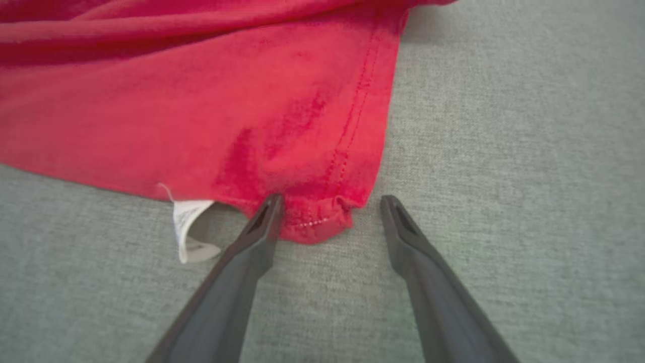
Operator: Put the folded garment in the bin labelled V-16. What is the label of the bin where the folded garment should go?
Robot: V-16
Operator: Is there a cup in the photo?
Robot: No, there is no cup in view.
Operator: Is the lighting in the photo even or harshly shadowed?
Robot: The lighting is soft and fairly even, with no harsh shadows.
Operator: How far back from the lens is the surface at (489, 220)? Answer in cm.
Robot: approx. 9.6 cm
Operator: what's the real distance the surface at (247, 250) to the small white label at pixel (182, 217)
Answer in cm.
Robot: approx. 3.7 cm
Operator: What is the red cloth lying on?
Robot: The red cloth is lying on a plain grey fabric-like surface.
